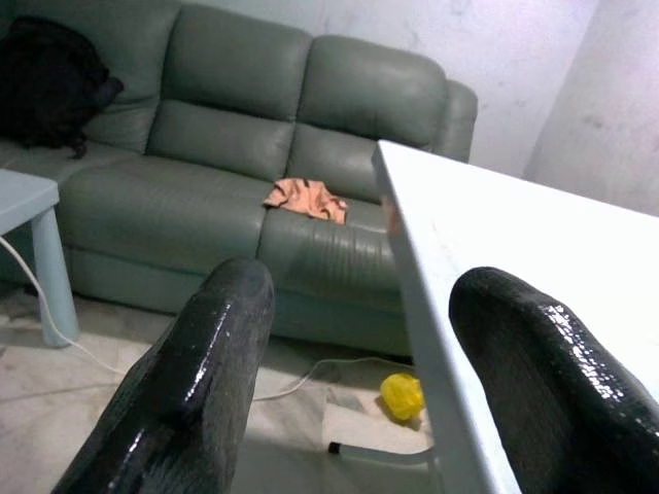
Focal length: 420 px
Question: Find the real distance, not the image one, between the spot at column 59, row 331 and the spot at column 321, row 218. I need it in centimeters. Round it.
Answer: 73 cm

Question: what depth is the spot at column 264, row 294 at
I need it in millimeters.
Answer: 91 mm

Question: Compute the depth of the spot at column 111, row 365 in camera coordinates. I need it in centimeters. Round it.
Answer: 106 cm

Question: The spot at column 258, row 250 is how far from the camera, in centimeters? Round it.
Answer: 107 cm

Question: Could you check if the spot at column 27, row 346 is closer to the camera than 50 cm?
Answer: No

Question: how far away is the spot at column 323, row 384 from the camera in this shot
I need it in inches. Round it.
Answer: 46 in

